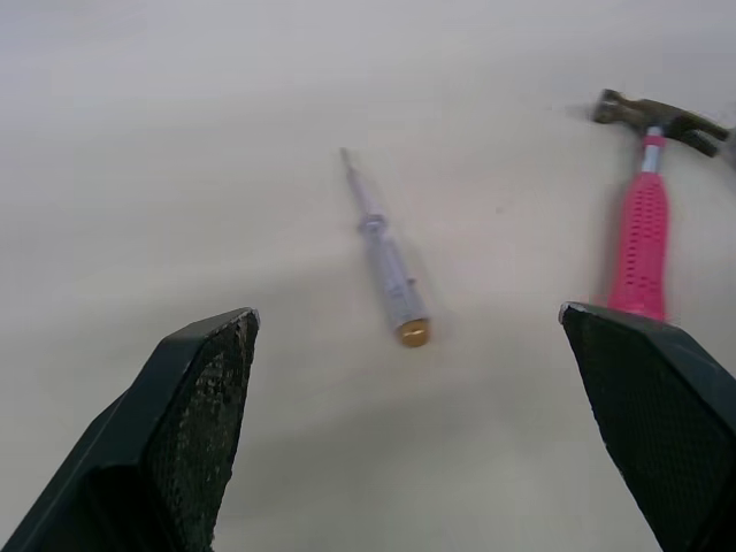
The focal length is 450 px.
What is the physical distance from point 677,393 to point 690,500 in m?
0.015

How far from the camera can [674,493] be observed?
0.220 ft

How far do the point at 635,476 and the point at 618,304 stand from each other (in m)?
0.101

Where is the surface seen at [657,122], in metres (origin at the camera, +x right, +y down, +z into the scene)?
(0.148, -0.080, 0.229)

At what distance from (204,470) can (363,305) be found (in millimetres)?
100

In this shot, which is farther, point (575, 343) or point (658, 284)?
point (658, 284)

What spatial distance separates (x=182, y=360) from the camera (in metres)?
0.069

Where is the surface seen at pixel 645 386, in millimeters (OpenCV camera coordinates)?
(45, 18, 73)

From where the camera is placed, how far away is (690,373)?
6.6cm

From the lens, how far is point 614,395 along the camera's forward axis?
3.22 inches

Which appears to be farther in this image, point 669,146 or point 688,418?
point 669,146

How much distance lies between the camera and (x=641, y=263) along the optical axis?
175mm

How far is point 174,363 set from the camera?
0.223ft

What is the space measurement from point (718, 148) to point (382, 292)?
0.194 m

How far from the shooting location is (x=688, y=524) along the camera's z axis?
0.064m

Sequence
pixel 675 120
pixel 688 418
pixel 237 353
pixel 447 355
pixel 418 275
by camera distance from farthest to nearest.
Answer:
pixel 675 120 > pixel 418 275 > pixel 447 355 > pixel 237 353 > pixel 688 418

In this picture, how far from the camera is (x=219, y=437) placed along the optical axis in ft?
0.252

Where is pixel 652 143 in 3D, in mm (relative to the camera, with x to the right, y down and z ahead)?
(140, -67, 221)

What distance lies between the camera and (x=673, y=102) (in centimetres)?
25.1

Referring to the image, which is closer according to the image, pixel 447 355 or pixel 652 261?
pixel 447 355

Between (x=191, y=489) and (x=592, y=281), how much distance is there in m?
0.159

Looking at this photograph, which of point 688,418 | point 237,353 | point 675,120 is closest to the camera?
point 688,418

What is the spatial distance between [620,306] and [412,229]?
0.083 metres
